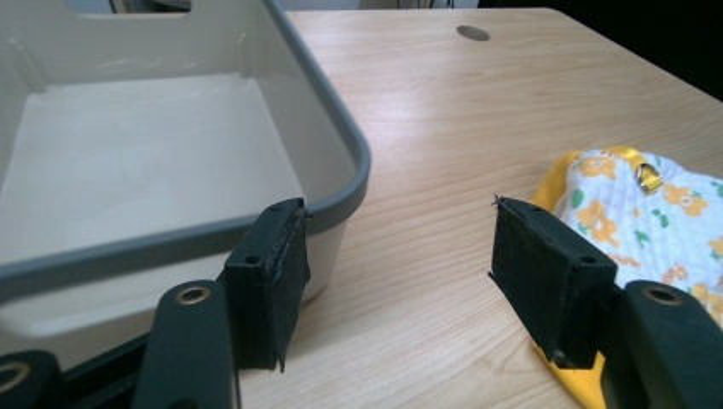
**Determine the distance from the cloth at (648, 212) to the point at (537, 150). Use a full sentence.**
Measured point to point, the cloth at (648, 212) and the point at (537, 150) are 120 mm apart.

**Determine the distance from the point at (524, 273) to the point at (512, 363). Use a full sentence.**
Measured point to point, the point at (524, 273) and the point at (512, 363) are 143 mm apart.

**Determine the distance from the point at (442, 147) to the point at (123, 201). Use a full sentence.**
Measured point to point, the point at (442, 147) and the point at (123, 201) are 245 mm apart.

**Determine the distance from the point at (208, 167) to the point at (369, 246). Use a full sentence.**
Measured point to point, the point at (208, 167) and the point at (369, 246) are 128 mm apart.

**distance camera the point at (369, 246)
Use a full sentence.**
From where the picture was taken, the point at (369, 246) is about 239 mm away.

